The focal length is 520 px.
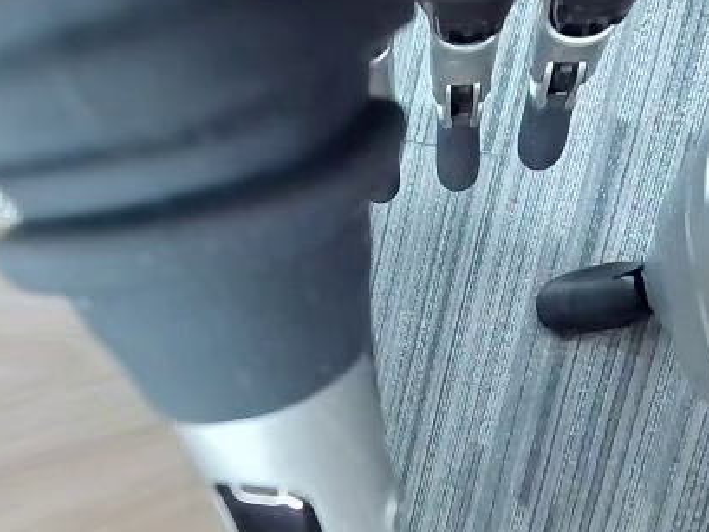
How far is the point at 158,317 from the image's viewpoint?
5.1 centimetres

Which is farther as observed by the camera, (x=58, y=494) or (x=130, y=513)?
(x=130, y=513)

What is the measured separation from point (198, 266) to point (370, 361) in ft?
0.084

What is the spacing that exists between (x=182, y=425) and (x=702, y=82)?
63.5 centimetres

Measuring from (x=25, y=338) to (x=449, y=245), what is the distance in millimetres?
427

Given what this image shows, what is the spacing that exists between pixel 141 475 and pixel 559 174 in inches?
21.01

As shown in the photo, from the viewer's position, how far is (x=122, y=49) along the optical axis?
4.2cm

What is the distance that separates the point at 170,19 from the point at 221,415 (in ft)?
0.125

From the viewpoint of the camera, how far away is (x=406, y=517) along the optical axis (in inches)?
24.26

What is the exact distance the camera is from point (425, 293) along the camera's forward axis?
0.628m

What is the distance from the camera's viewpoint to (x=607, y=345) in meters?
0.548

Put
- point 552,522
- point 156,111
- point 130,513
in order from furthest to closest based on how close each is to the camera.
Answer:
point 552,522, point 130,513, point 156,111

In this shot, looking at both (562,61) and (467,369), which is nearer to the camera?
(562,61)

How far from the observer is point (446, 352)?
2.014 ft

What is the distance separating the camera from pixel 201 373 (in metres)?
0.055

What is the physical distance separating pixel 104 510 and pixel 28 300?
20.4cm

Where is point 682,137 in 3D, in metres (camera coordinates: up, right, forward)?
(0.131, 0.336, 0.535)

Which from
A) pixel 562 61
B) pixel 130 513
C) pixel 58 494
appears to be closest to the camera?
pixel 562 61

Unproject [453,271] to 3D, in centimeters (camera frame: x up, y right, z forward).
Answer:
(-0.7, 11.7, 61.7)

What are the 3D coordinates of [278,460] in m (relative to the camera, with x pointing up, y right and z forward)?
(-0.023, -0.009, 0.060)

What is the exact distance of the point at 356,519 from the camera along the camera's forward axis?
0.235ft

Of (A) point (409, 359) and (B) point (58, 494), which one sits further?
(A) point (409, 359)

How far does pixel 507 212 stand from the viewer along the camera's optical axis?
598mm
